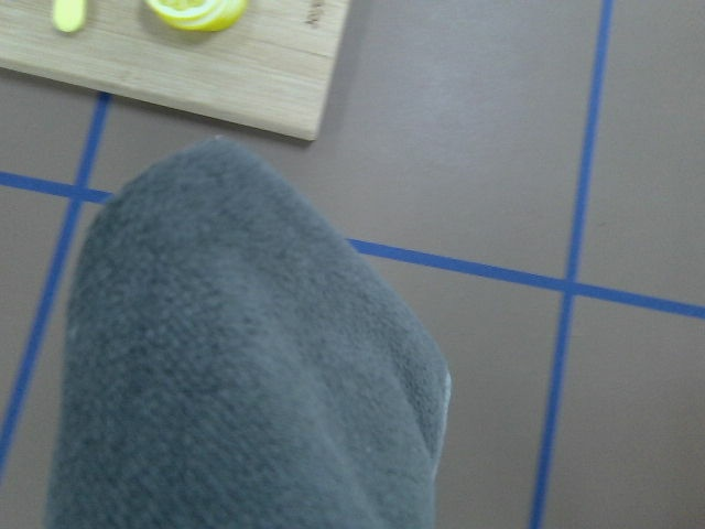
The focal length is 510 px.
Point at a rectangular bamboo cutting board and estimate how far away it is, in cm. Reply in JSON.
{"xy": [260, 72], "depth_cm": 39.7}
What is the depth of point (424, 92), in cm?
42.4
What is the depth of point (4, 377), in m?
0.365
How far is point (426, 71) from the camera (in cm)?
42.6
